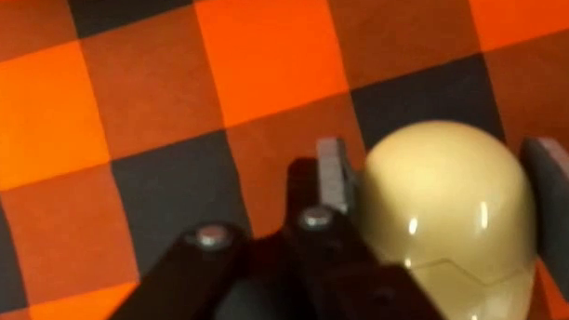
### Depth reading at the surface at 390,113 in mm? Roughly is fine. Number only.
206

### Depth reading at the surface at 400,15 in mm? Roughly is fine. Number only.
201

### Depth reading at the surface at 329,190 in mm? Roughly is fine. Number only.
141

